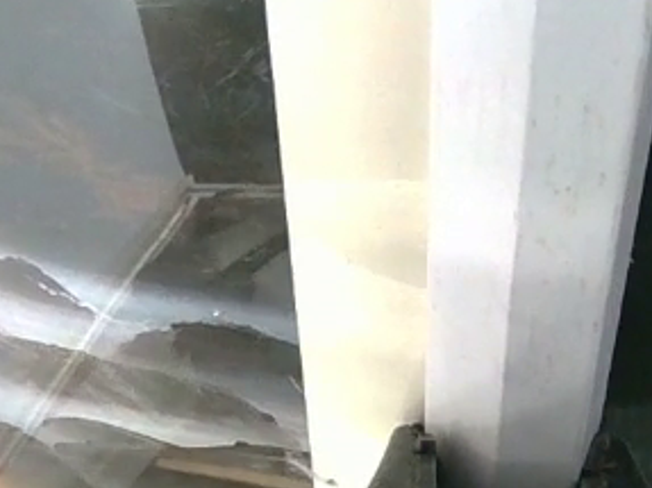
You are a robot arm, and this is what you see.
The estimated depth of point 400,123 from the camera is 134 mm.
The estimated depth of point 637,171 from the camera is 118 mm.
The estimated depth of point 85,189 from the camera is 162 mm.
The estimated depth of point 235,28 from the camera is 138 mm.
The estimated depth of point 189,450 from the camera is 187 mm.
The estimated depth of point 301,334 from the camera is 160 mm.
